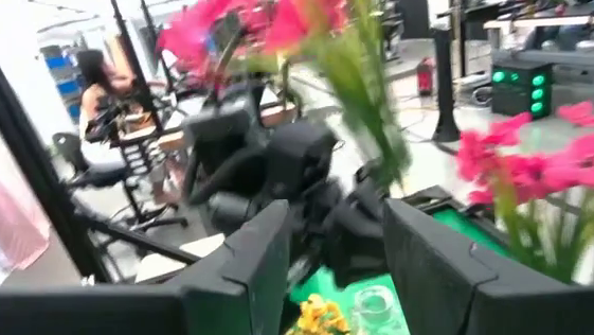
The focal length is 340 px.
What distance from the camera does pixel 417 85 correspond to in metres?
4.597

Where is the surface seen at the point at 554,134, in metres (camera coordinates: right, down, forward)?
(2.165, -0.281, 2.832)

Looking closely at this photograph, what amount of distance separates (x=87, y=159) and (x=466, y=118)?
3395 millimetres

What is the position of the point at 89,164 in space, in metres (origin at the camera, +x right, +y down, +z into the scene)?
(-1.315, -0.018, 2.161)

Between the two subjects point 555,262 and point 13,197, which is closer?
point 555,262

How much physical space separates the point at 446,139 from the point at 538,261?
310.8 centimetres

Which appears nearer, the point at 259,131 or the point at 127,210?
the point at 259,131

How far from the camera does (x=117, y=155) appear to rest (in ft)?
6.960

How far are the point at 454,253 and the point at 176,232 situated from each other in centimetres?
261.6

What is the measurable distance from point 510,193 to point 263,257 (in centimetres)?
28.8

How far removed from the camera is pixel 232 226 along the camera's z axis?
1.018 feet

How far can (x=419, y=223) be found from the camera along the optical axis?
8.4 cm

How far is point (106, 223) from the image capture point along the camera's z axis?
0.632 m

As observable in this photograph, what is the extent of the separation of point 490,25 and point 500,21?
0.102 m

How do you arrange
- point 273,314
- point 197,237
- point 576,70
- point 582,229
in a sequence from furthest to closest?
point 576,70, point 197,237, point 582,229, point 273,314

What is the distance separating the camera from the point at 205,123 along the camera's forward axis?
0.277 metres

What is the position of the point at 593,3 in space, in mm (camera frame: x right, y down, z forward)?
(2474, -1364, 2781)

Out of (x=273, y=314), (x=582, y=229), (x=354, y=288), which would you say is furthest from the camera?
(x=354, y=288)

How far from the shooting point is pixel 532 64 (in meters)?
3.079

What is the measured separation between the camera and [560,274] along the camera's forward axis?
275mm

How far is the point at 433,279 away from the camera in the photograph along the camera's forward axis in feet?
0.240

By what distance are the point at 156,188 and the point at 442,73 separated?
2594 mm

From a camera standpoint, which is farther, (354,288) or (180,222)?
(180,222)
